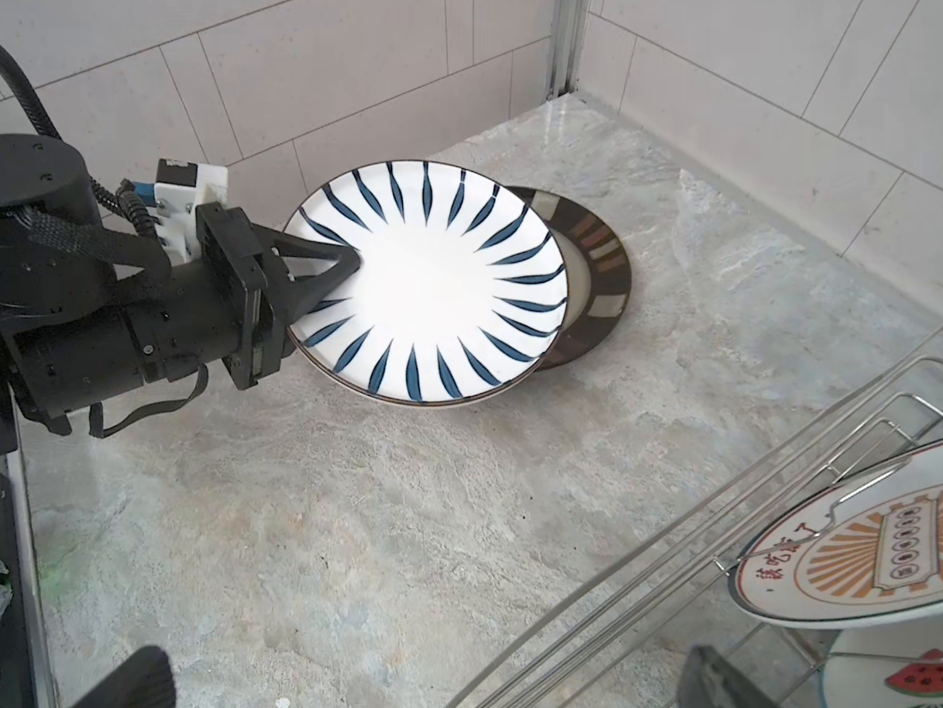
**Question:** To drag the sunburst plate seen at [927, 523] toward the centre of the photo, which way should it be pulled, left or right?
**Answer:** left

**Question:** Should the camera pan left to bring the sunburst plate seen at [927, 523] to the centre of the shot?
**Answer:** no

